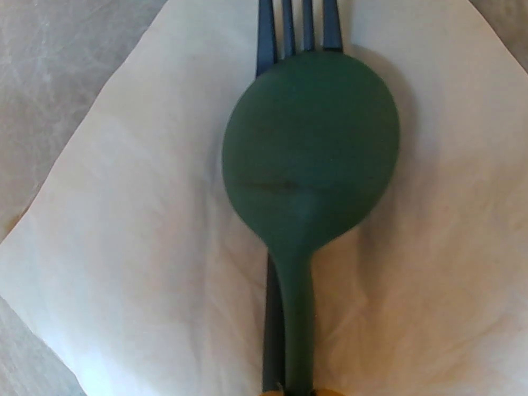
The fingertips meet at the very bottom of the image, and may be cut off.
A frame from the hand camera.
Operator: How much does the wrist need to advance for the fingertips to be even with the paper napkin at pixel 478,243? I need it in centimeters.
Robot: 1.1 centimeters.
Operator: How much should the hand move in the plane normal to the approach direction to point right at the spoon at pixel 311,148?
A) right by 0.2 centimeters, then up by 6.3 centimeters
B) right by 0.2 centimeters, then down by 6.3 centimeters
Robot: A)
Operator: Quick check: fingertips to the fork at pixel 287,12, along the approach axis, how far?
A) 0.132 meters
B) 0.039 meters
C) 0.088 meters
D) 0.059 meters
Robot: B)
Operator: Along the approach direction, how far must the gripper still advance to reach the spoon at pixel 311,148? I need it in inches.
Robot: 0.7 inches.
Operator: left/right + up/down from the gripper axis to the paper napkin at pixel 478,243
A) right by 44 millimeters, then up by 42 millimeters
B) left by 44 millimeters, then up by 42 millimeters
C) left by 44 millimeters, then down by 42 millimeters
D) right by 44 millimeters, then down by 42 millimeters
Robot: A)
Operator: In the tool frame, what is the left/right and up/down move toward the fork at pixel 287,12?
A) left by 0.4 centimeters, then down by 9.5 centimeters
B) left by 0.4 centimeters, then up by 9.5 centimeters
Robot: B)
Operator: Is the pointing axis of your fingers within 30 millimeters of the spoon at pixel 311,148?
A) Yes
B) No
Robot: B)
